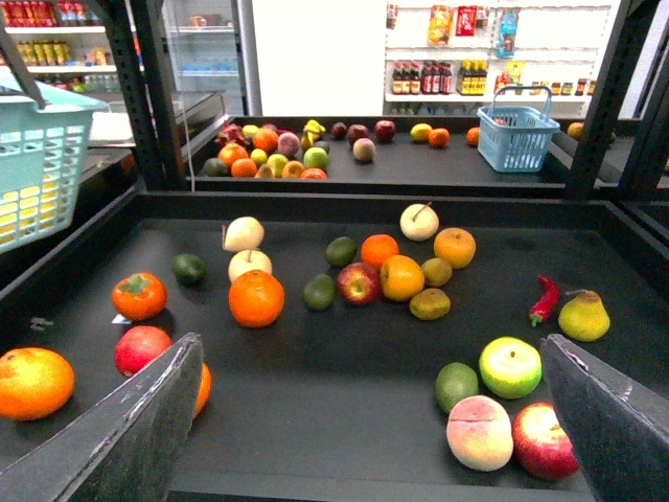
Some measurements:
Prompt: the red apple how wide
(Unit: cm)
Response: 7.8 centimetres

Prompt: Wider than 15 centimetres? I mean the yellow-orange fruit. Answer yes or no.
Response: No

Prompt: I want to know how far the likeliest lemon is from the camera. (Unit: cm)
Response: 166.7 centimetres

